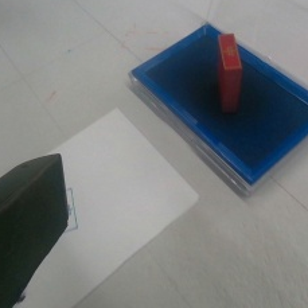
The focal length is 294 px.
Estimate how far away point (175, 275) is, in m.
0.17
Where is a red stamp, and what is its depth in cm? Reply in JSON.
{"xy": [230, 63], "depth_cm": 17.7}
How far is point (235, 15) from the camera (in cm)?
28.7
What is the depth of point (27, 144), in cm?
22.9
